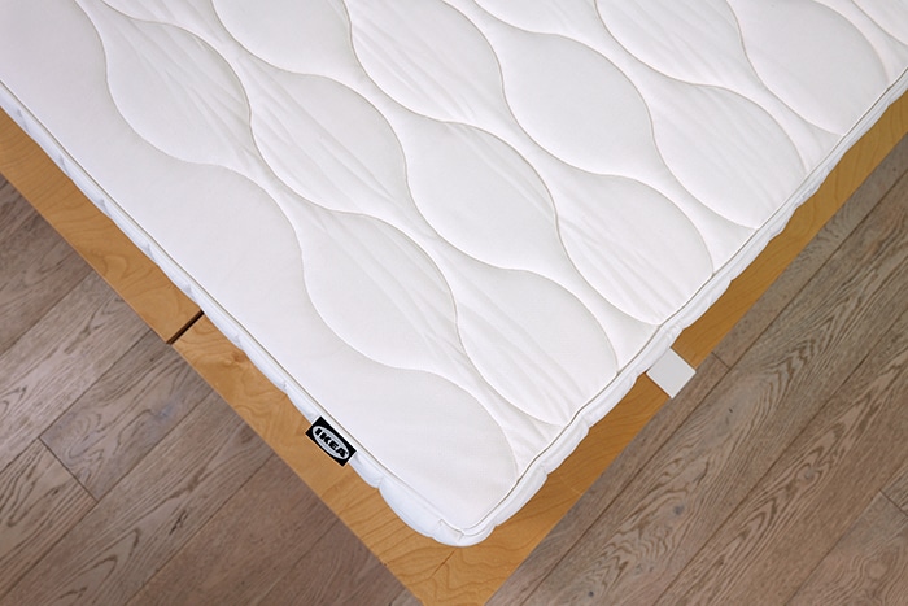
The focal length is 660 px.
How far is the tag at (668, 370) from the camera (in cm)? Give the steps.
Edge pixels: (684, 359), (658, 386)
Physical span ~ 4.9 cm
Apparent span = sqrt((684 - 658)**2 + (386 - 359)**2) = 37 px
Depth = focal length * physical span / apparent span = 660 * 4.9 / 37 = 87.4 cm
